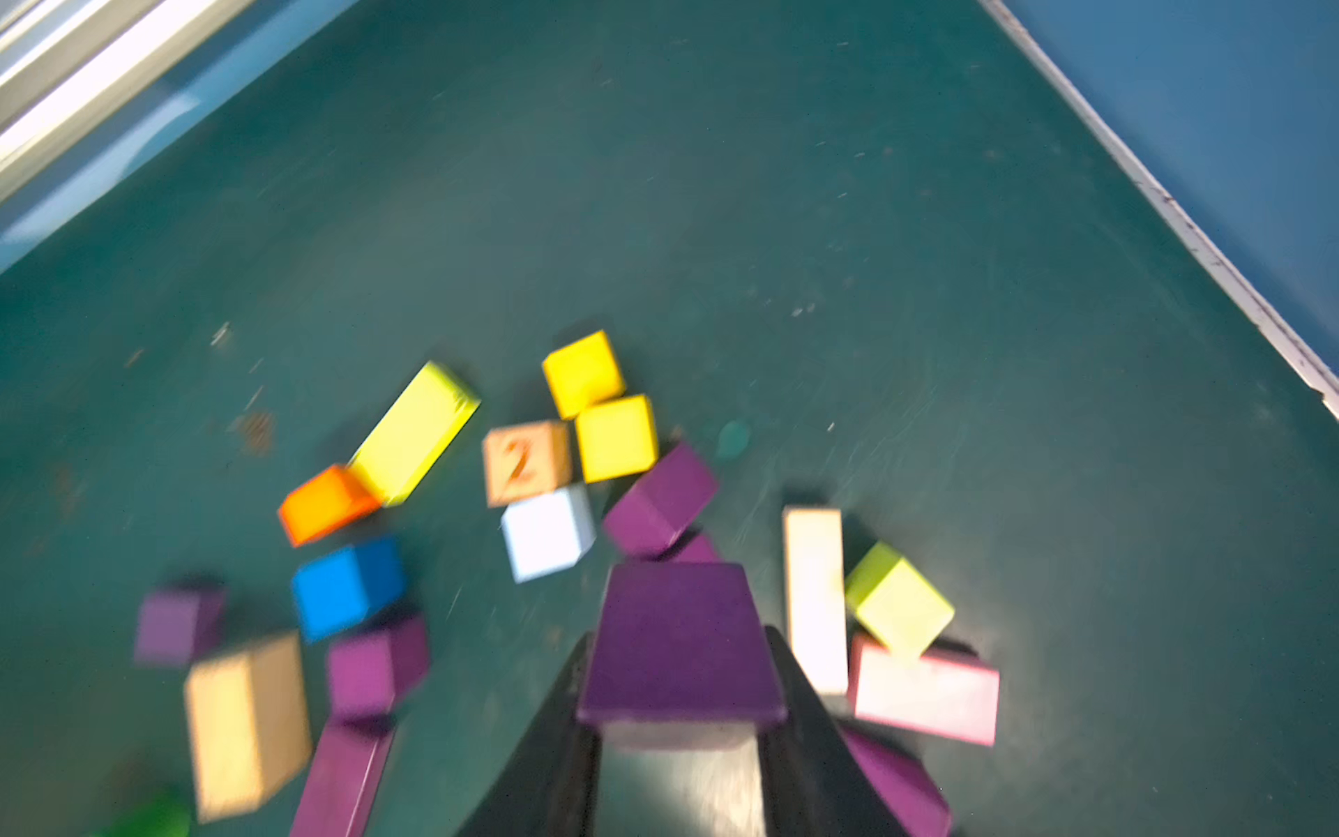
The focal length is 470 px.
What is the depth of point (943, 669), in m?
0.211
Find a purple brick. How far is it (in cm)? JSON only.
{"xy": [667, 498], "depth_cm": 21.6}
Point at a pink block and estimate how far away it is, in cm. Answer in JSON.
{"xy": [936, 695], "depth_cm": 21.1}
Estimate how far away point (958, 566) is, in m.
0.229
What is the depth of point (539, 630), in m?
0.241
